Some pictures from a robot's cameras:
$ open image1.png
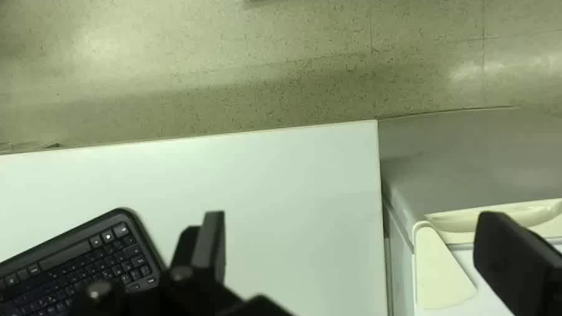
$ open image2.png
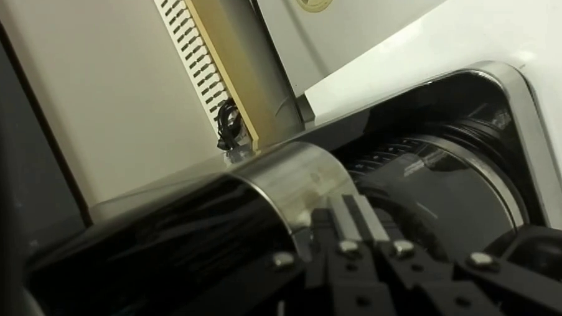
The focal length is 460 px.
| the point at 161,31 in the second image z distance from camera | 0.62 m |
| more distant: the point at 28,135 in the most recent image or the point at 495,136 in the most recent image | the point at 28,135 in the most recent image |
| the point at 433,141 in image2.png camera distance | 0.35 m |
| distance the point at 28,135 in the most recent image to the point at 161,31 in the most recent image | 0.24 m |
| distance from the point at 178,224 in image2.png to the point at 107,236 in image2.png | 0.02 m |
